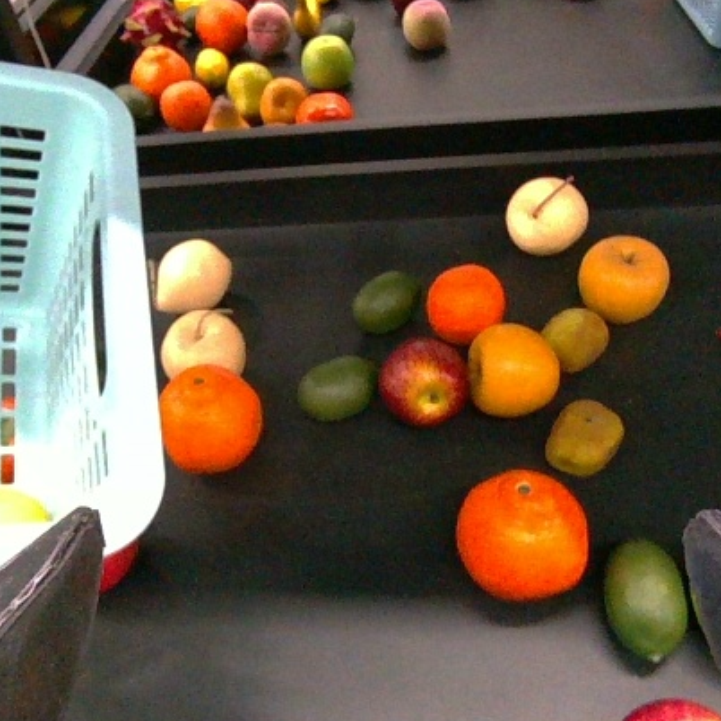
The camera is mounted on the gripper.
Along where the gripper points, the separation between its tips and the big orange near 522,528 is 30.0 centimeters.
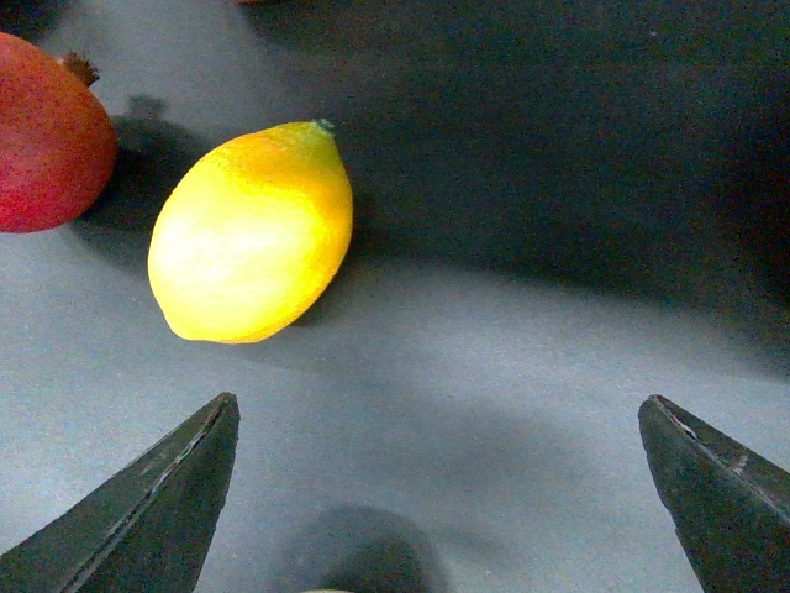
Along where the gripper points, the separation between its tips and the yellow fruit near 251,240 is 6.2 centimeters.
